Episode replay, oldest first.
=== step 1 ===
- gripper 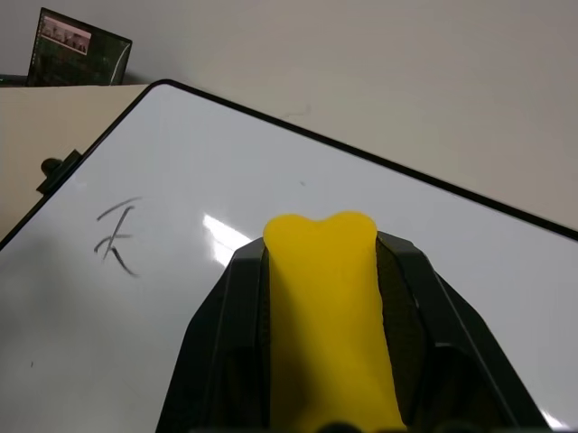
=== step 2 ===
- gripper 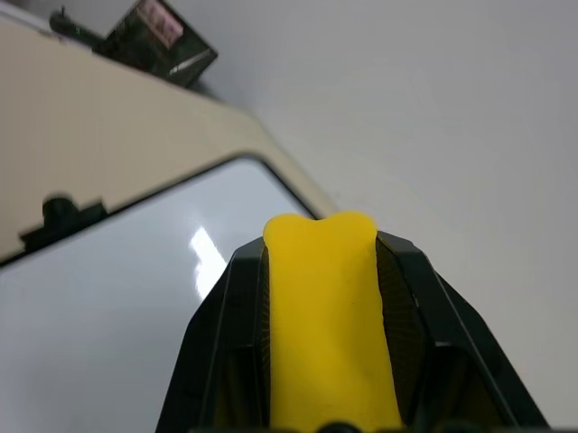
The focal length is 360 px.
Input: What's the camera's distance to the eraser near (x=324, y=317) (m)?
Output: 0.08 metres.
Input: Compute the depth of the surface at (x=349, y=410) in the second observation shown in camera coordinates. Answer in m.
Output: Roughly 0.07 metres.
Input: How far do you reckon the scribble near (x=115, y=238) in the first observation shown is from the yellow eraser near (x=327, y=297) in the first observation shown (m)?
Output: Just about 0.13 metres.
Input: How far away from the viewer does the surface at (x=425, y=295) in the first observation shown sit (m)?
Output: It's roughly 0.07 metres from the lens.
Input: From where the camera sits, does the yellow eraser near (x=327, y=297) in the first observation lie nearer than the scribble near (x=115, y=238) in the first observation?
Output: yes
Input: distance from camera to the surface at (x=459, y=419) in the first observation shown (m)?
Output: Approximately 0.06 metres.
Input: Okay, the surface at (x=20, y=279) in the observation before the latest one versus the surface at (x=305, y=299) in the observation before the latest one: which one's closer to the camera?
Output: The surface at (x=305, y=299) in the observation before the latest one, I think.
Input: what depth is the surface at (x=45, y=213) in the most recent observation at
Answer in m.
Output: About 0.14 metres from the camera.
